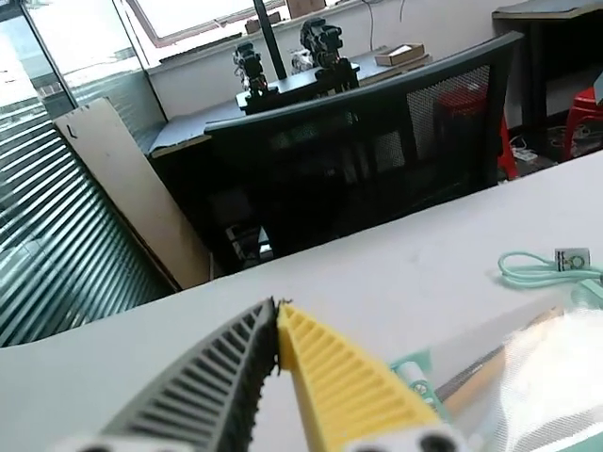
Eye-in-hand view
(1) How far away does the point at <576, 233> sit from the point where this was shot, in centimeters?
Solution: 45.4 cm.
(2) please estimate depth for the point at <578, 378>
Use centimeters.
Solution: 31.5 cm.
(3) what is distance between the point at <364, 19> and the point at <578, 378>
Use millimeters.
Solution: 2046 mm.
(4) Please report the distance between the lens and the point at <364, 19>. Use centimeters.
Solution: 203.6 cm.
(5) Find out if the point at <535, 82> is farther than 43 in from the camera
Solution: Yes.
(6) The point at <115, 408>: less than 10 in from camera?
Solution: No.
